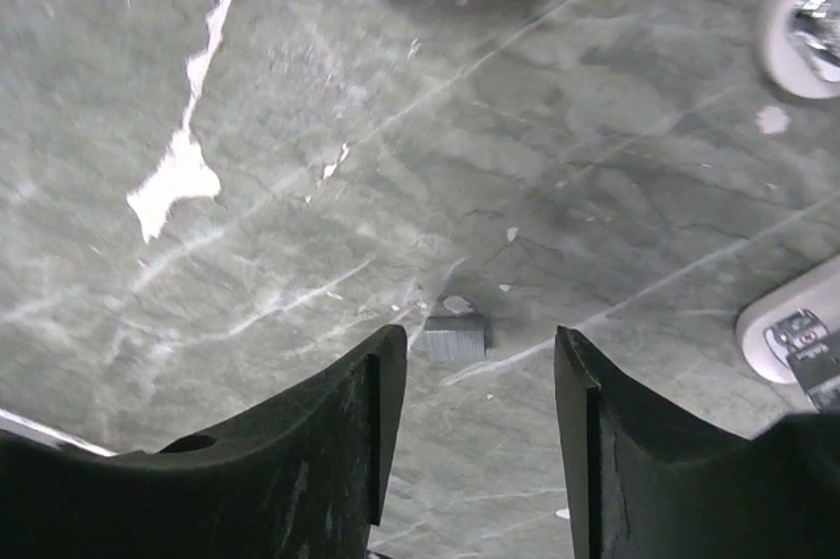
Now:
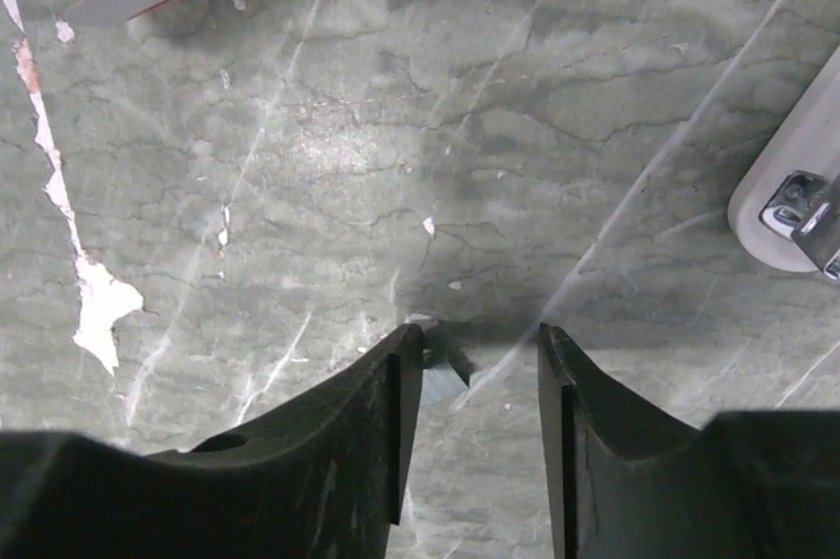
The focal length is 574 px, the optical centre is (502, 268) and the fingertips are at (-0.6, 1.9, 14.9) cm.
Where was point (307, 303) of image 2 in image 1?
[370, 253]
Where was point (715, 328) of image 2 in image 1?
[681, 395]
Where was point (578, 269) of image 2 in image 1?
[606, 313]
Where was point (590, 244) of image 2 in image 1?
[626, 298]
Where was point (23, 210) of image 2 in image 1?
[152, 69]
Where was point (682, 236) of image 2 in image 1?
[696, 319]
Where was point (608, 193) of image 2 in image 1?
[661, 266]
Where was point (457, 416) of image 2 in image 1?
[443, 390]
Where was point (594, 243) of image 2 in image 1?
[629, 298]
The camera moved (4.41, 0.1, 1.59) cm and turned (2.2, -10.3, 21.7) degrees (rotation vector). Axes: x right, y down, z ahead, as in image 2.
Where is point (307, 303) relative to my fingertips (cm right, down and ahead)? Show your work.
In image 1: (370, 253)
Lens distortion: small
Without the rotation = (370, 253) rotated by (-2.2, 10.3, -21.7) degrees = (481, 304)
Disparity in x = 481 - 307 = 174 px
Pixels from centre = 481 - 502 = -21 px
Depth = (focal length × move right - pixels from centre × move ahead) / disparity = (574 × 4.41 - (-21) × 1.59) / 174 = (2531.34 - (-33.39)) / 174 = 2564.73 / 174 = 14.7 cm
Right of the camera = (x - centre x) × depth / focal length = (307 - 502) × 14.7 / 574 = -5.0 cm
Down from the camera = (y - centre y) × depth / focal length = (303 - 268) × 14.7 / 574 = 0.9 cm
Offset = (right, down, depth) - fingertips = (-5.0, 0.9, 14.7) - (-0.6, 1.9, 14.9) = (-4.4, -1.0, -0.2) cm
Is that point where the fingertips would close? maybe
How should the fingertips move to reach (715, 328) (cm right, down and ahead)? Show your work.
In image 1: (681, 395)
Lens distortion: small
Without the rotation = (681, 395) rotated by (-2.2, 10.3, -21.7) degrees = (845, 327)
Disparity in x = 845 - 715 = 130 px
Pixels from centre = 845 - 502 = 343 px
Depth = (focal length × move right - pixels from centre × move ahead) / disparity = (574 × 4.41 - 343 × 1.59) / 130 = (2531.34 - 545.37) / 130 = 1985.97 / 130 = 15.3 cm
Right of the camera = (x - centre x) × depth / focal length = (715 - 502) × 15.3 / 574 = 5.7 cm
Down from the camera = (y - centre y) × depth / focal length = (328 - 268) × 15.3 / 574 = 1.6 cm
Offset = (right, down, depth) - fingertips = (5.7, 1.6, 15.3) - (-0.6, 1.9, 14.9) = (6.3, -0.3, 0.4) cm
Is that point where the fingertips would close? no
